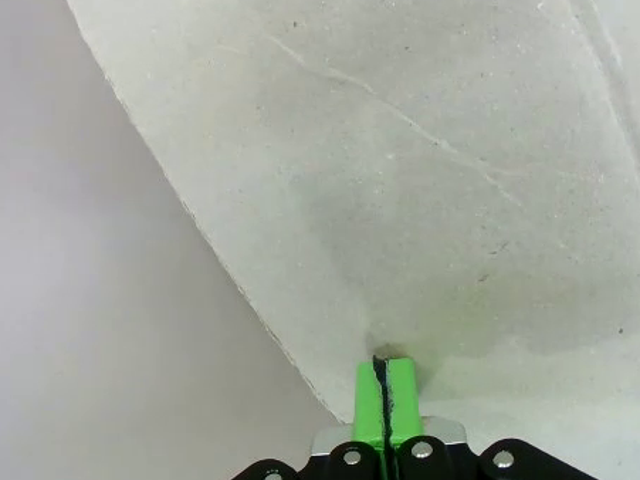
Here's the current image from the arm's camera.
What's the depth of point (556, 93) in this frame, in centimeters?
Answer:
10.2 cm
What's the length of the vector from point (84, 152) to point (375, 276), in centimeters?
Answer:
15.0 cm
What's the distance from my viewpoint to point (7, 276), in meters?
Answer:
0.239 m
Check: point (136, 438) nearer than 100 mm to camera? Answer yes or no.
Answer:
No
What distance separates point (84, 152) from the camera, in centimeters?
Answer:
21.0 cm
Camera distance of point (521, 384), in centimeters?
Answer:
13.5 cm
